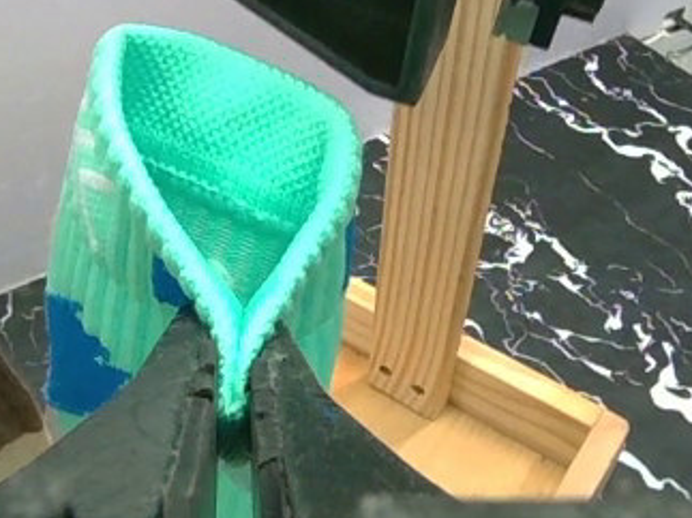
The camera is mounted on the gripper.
Relative to the camera, pixel [266, 486] sits at a depth of 82 millimetres.
distance from pixel [266, 486] to pixel [281, 245] is roughly 79 millimetres
The additional distance from the camera to pixel [596, 82], beyond pixel [187, 97], is 614 millimetres.
Relative to the camera, pixel [243, 176] sits at a depth of 158 millimetres.
Measured from the camera, pixel [245, 313] is 127 millimetres away.
The distance from pixel [245, 313] to pixel [596, 82] is 694 millimetres.
The distance between the lens and pixel [530, 71] is 777 millimetres.
The estimated distance from pixel [187, 97] to pixel [530, 71] is 659 millimetres.
